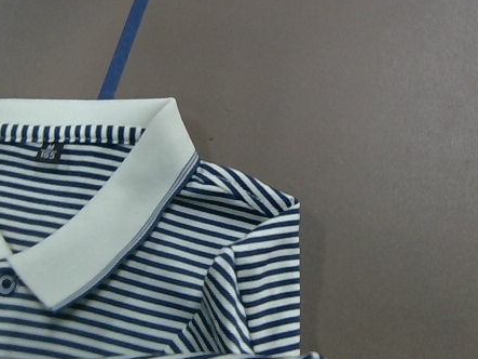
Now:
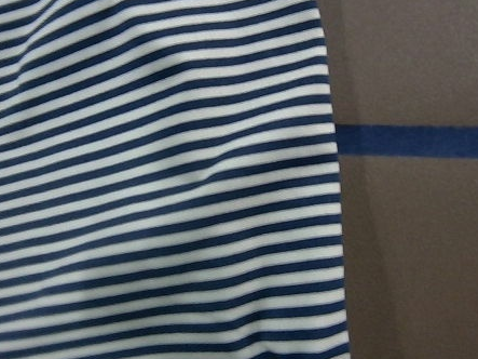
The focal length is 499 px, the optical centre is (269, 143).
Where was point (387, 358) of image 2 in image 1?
out of view
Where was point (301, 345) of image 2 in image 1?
out of view
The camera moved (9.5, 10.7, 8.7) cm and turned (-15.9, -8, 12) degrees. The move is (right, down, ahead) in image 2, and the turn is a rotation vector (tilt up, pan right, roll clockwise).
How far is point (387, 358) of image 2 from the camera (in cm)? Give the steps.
In image 1: out of view, so can't triangulate
Estimated depth: about 15.5 cm
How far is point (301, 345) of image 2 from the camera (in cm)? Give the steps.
In image 1: out of view, so can't triangulate
Estimated depth: about 14.8 cm
